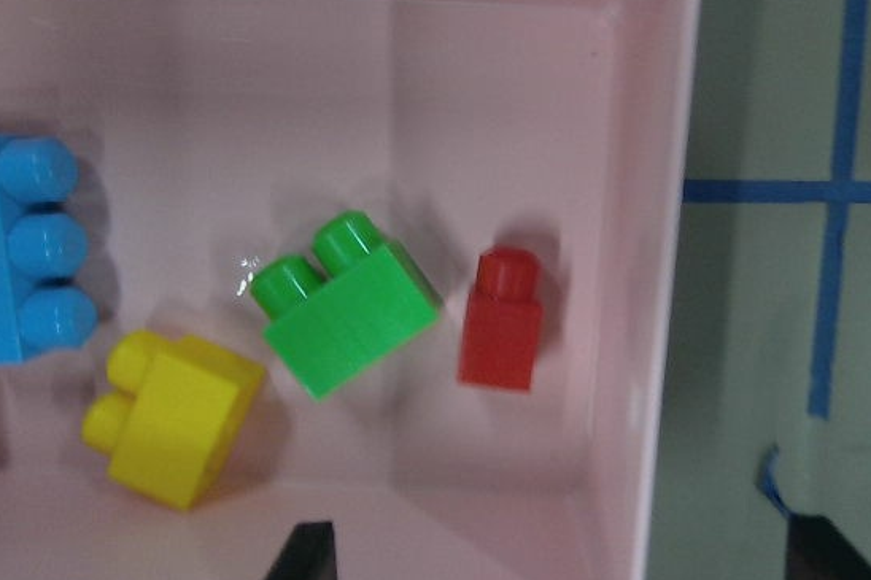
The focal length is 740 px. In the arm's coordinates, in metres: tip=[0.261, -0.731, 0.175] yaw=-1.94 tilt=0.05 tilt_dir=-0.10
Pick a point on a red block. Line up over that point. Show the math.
Red block: at (503, 321)
Going straight down, the gripper lands at: (535, 372)
Gap right in the picture ≈ -0.014 m
Gap up in the picture ≈ 0.027 m
Picture right, in the arm's axes = (cos(yaw), sin(yaw)) = (cos(-1.94), sin(-1.94)) = (-0.361, -0.933)
Picture up, in the arm's axes = (-sin(yaw), cos(yaw)) = (0.933, -0.361)
Move = gap right * picture right + gap up * picture up = -0.014 * (-0.361, -0.933) + 0.027 * (0.933, -0.361) = (0.030, 0.003) m
Goal = tip + move = (0.261, -0.731) + (0.030, 0.003) = (0.291, -0.728) m
Distance to move = sqrt(0.030^2 + 0.003^2) = 0.030 m
Already lined up (within 0.02 m)? 0.030 >= 0.02, so no
